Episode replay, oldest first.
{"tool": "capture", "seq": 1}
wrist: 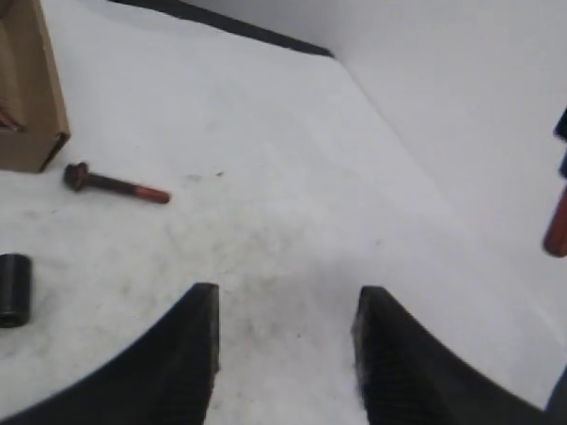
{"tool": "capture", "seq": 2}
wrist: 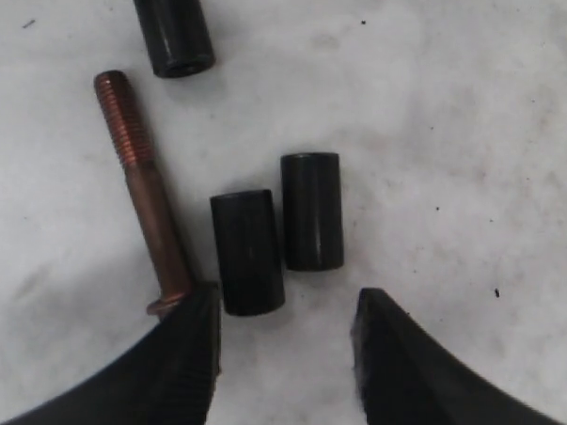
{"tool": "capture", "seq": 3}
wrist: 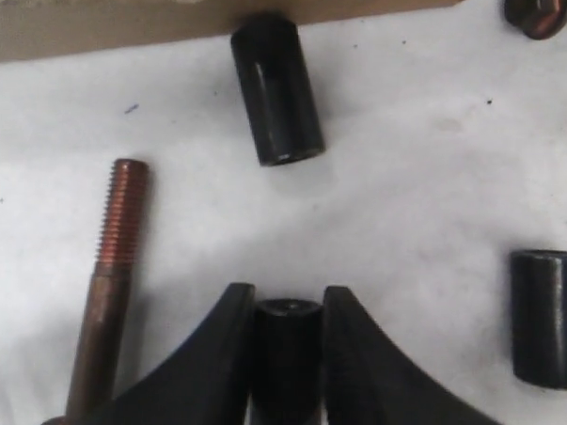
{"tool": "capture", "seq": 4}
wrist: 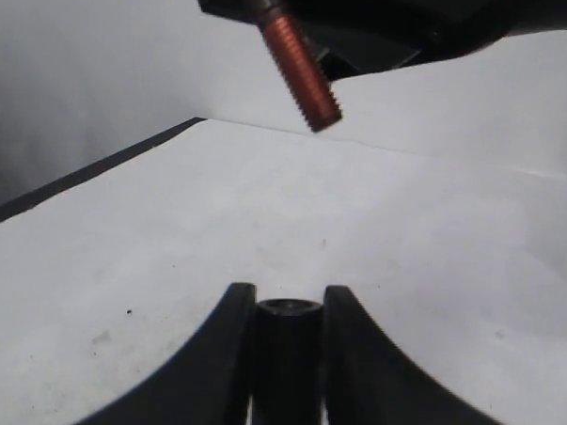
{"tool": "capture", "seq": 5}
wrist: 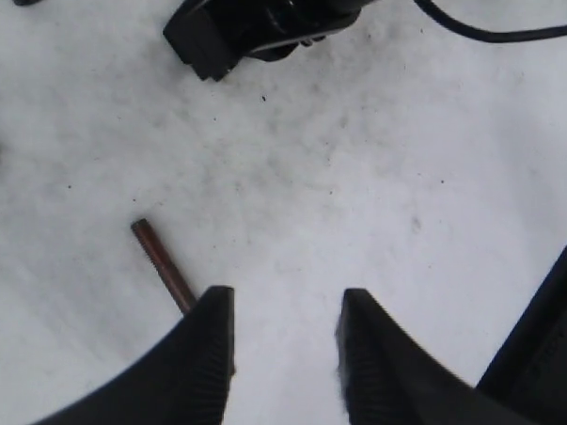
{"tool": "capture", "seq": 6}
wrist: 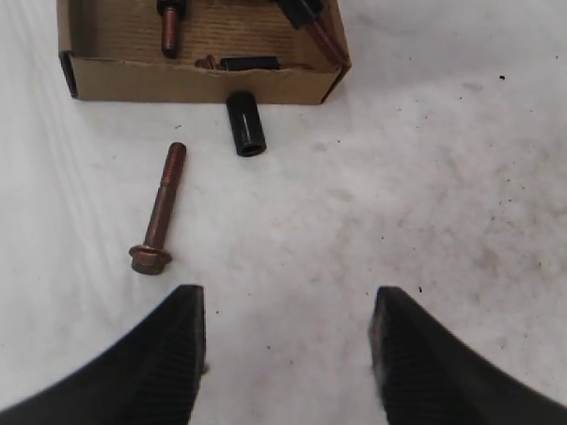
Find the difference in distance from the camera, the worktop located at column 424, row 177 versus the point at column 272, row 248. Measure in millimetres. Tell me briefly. Depth difference is 45 mm.
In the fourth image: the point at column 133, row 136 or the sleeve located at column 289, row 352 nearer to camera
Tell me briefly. The sleeve located at column 289, row 352 is closer.
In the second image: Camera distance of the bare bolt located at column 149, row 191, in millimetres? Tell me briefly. Roughly 130 mm from the viewpoint.
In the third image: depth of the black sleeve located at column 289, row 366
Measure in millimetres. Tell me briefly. Somewhere near 106 mm.
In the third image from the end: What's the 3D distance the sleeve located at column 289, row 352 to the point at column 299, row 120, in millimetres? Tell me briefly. Looks like 712 mm.
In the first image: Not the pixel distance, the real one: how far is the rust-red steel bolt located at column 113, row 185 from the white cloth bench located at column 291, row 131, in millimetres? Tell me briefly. ~282 mm
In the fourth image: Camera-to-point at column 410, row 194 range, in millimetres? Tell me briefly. It's roughly 589 mm from the lens.
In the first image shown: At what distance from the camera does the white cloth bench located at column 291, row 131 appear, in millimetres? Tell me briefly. I'd estimate 556 mm.
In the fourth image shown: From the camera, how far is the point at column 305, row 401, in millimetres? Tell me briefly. Approximately 107 mm.
